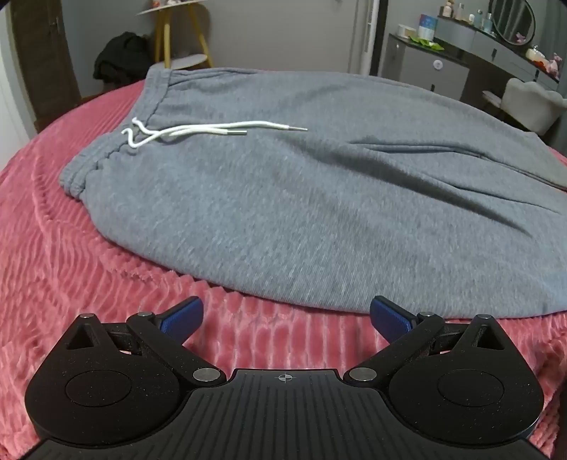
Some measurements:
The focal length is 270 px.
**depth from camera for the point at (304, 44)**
approximately 139.7 cm

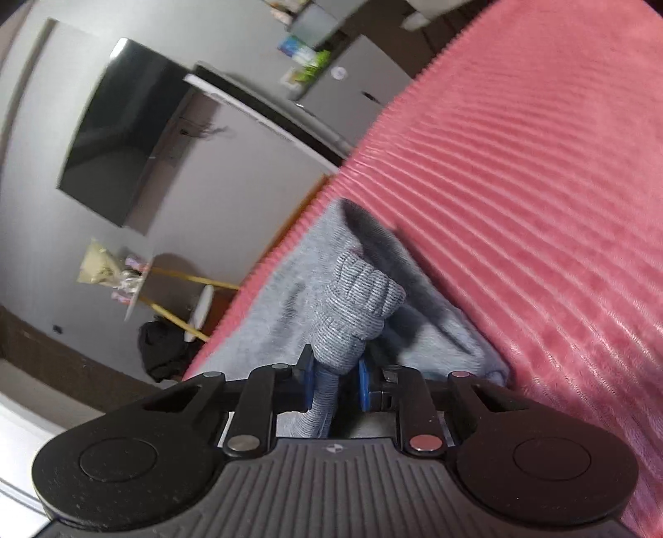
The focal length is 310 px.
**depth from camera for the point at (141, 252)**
approximately 168.9 cm

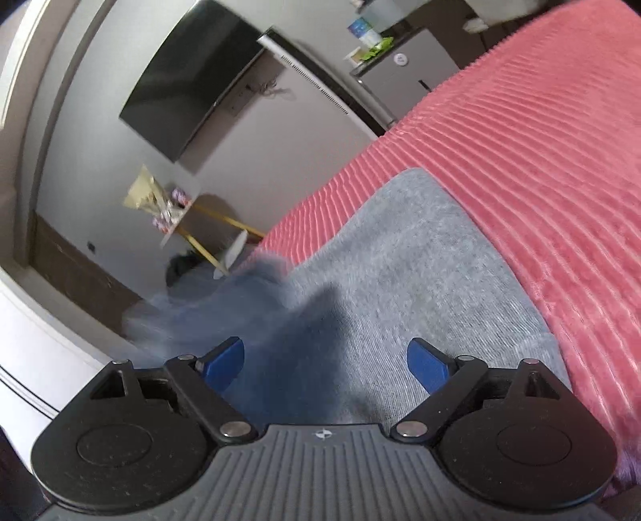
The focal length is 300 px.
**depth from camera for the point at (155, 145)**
approximately 157.6 cm

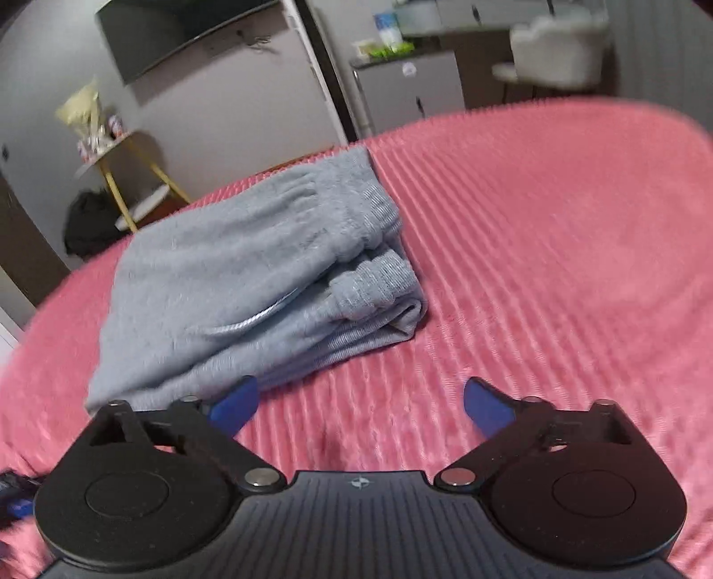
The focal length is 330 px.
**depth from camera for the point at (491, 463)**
approximately 6.2 cm

